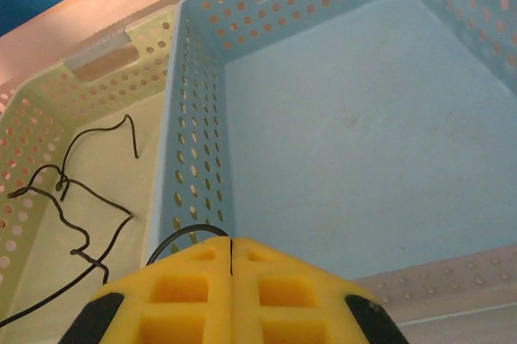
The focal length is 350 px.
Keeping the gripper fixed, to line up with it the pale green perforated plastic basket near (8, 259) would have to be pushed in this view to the right.
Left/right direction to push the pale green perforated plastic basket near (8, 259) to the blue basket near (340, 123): right.
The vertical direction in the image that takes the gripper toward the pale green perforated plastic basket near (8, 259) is down.
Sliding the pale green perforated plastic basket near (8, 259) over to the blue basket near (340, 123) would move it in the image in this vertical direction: up.
